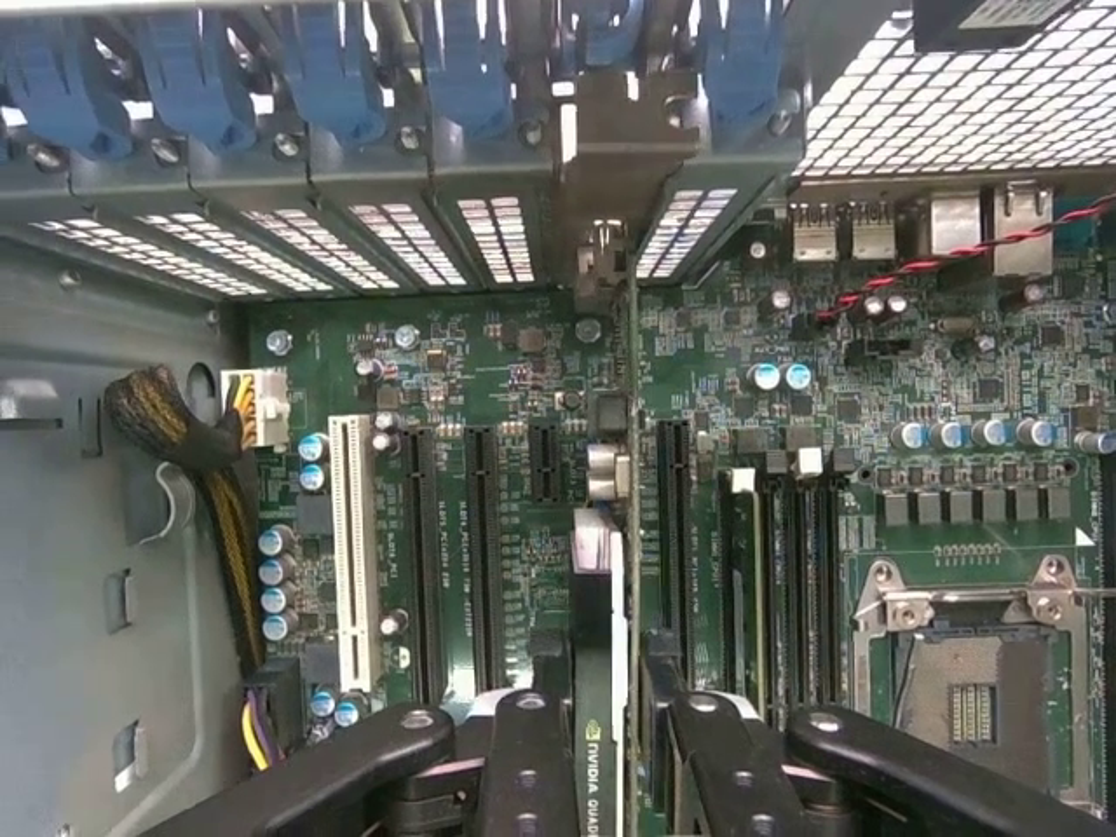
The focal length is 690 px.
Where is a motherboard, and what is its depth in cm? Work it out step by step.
Pixel: (869, 487)
Edges: (261, 501), (1101, 523)
Size in the image = sqrt((1101 - 261)^2 + (523 - 501)^2) = 840 px
True size: about 27.2 cm
Depth = focal length * true size / size in the image = 690 * 27.2 / 840 = 22.3 cm
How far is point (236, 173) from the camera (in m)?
0.113
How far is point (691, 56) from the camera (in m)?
0.105
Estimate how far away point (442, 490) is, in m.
0.221
